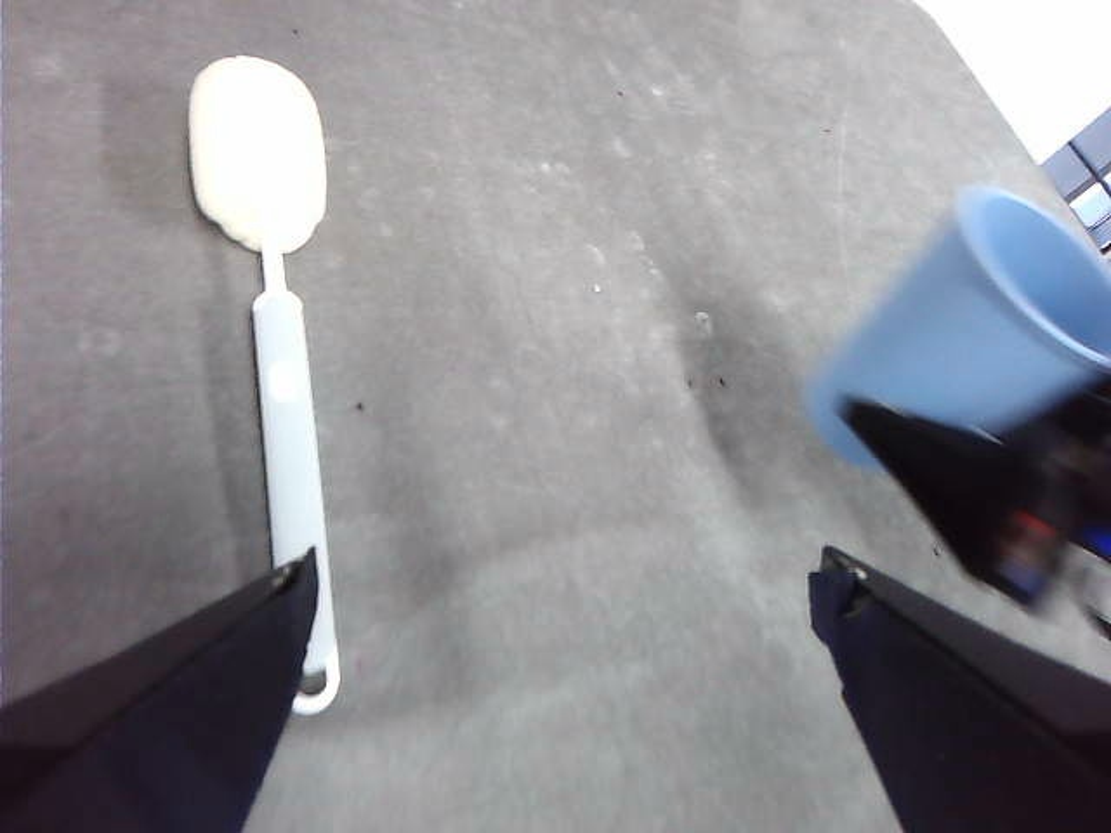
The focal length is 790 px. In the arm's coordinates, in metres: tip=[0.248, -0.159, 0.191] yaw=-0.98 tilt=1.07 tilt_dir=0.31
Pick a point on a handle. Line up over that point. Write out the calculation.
Handle: pixel (295, 495)
Going straight down, the gripper lands at: (325, 791)
Error right in the picture ≈ -0.032 m
Error up in the picture ≈ 0.092 m
Picture right, in the arm's axes = (cos(yaw), sin(yaw)) = (cos(-0.98), sin(-0.98)) = (0.557, -0.830)
Picture up, in the arm's axes = (-sin(yaw), cos(yaw)) = (0.830, 0.557)
Move = error right * picture right + error up * picture up = -0.032 * (0.557, -0.830) + 0.092 * (0.830, 0.557) = (0.059, 0.078) m
Goal = tip + move = (0.248, -0.159) + (0.059, 0.078) = (0.307, -0.081) m
Length of the move = sqrt(0.059^2 + 0.078^2) = 0.098 m
Lined up before the move (within 0.02 m)? 0.098 >= 0.02, so no
